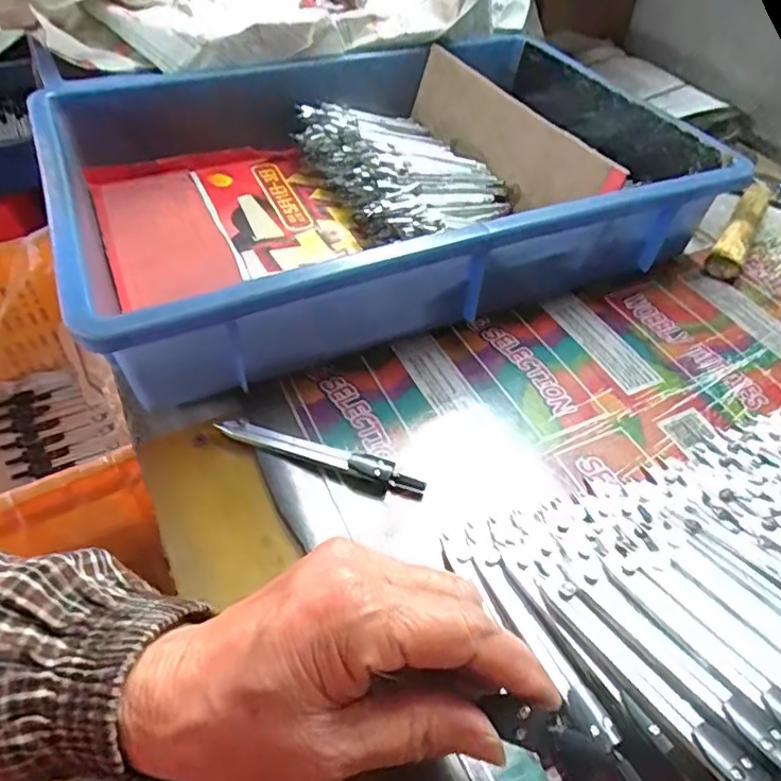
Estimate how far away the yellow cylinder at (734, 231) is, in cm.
47.3
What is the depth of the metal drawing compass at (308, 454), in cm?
31.6
